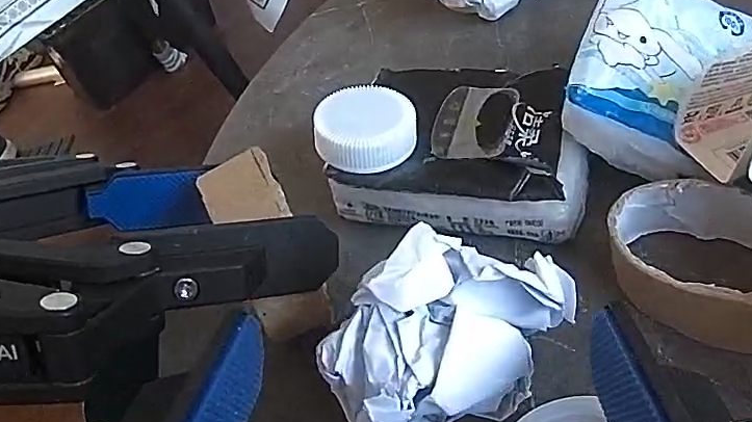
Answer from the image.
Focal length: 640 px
Along the camera's left-right direction, which way would the white lid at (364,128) have to move to get farther from the tissue pack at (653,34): right or left?

left

Tracing a straight line with your finger from the white lid toward the tissue pack, do you move right or left?

right

If pixel rows were numbered from the bottom of the photo upward, which of the tissue pack or the white lid would sit on a lower-numbered row?

the white lid

